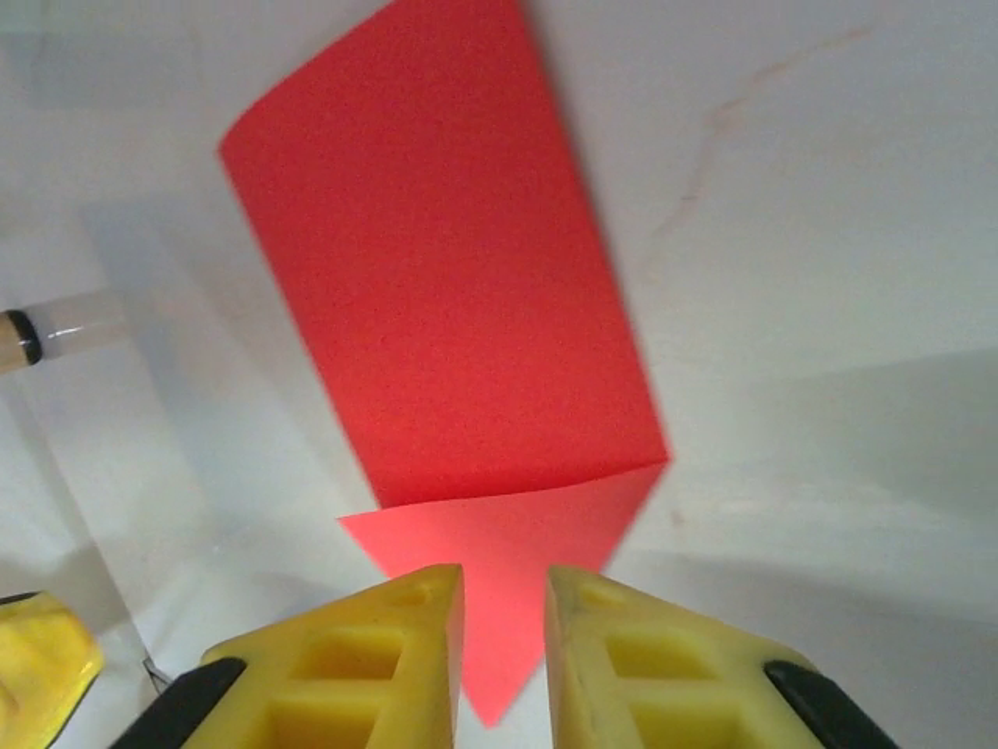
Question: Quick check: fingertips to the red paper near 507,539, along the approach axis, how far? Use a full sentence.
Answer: The axial distance from the jaws to the red paper near 507,539 is 0.057m.

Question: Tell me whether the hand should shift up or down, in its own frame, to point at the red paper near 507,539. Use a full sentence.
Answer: For pointing at the red paper near 507,539, the required vertical shift in gripper coordinates is down.

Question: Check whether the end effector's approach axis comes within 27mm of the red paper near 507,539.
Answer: no

